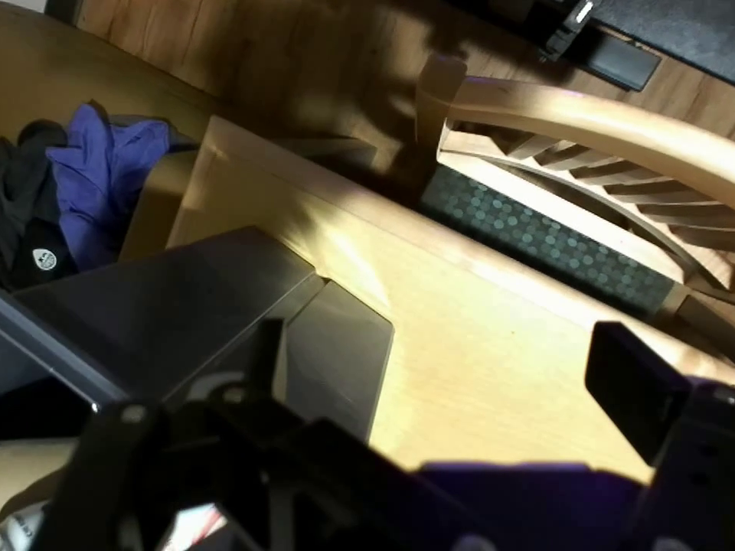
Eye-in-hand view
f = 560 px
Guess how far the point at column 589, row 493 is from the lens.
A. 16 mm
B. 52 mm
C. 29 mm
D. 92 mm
D.
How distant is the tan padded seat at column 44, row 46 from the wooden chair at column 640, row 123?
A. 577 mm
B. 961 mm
B.
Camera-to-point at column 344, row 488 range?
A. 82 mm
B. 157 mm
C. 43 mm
A.
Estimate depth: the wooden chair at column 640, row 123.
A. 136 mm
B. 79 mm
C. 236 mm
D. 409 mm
D.
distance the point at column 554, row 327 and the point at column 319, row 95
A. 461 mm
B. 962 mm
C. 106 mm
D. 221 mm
B.
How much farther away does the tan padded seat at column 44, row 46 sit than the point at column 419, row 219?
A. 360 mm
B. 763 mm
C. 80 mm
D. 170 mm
A.
